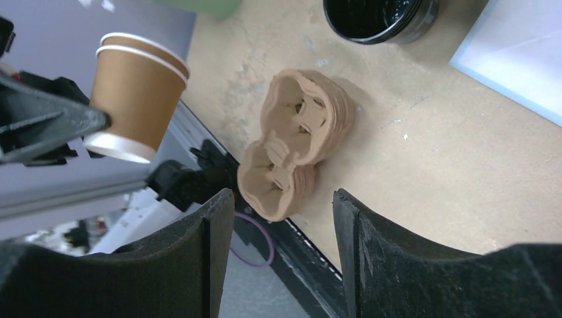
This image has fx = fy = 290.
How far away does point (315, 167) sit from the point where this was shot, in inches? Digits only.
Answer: 17.6
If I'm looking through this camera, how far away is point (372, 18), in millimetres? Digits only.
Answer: 302
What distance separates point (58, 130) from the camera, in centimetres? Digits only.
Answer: 24.1
